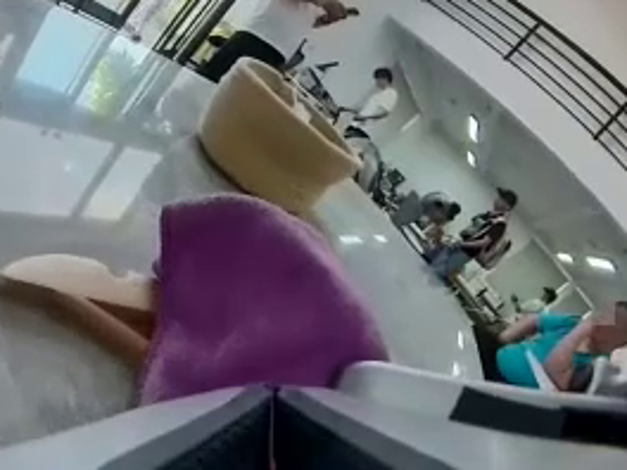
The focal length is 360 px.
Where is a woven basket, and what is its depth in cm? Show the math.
Position in the image: (281, 157)
Opposite edges: (236, 180), (298, 115)
Span in the image = √((298 − 236)² + (180 − 115)²) = 90 px
Physical span ≈ 8.4 cm
Depth = focal length × physical span ÷ span in the image = 360 × 8.4 ÷ 90 = 33.6 cm
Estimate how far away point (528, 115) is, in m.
3.773
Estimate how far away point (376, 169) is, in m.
2.040
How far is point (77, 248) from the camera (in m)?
0.158
